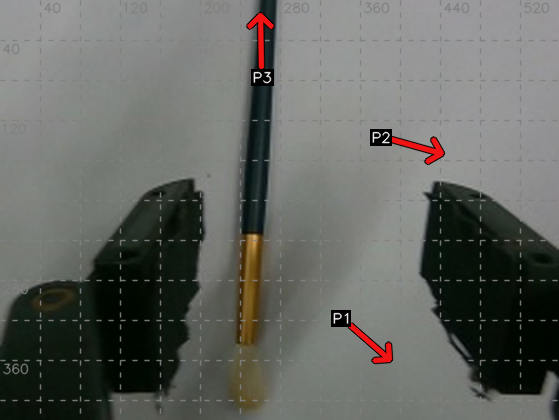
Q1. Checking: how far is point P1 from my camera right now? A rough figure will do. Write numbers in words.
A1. Six inches.

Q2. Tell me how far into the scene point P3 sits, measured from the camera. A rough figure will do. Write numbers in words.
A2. Six inches.

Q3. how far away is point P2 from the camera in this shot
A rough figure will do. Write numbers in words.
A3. Six inches.

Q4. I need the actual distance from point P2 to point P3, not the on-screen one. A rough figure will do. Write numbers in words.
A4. Three inches.

